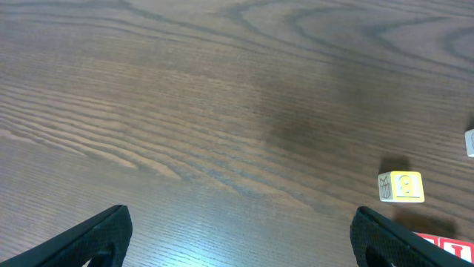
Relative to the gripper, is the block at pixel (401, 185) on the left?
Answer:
Nope.
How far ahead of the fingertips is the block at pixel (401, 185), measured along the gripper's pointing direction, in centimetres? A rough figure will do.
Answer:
12 cm.
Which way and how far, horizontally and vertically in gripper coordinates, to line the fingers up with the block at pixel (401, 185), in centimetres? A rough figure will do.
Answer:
16 cm right, then 8 cm down.
